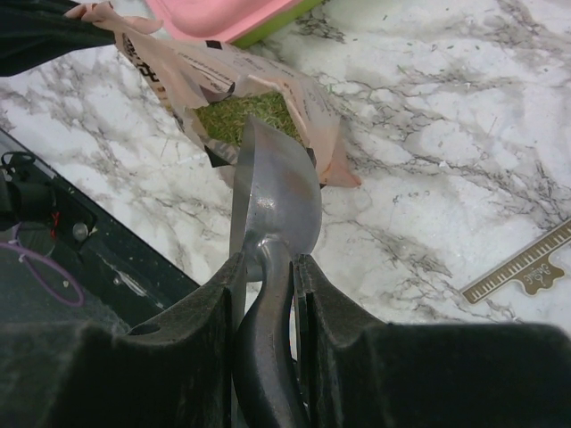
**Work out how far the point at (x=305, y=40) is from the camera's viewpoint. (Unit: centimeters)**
approx. 44.1cm

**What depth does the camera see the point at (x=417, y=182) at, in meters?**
approx. 0.412m

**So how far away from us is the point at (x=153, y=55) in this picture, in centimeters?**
approx. 22.1cm

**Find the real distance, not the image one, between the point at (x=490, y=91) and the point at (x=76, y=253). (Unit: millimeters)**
approx. 628mm

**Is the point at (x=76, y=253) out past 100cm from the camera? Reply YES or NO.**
NO

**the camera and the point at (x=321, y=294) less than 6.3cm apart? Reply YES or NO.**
NO

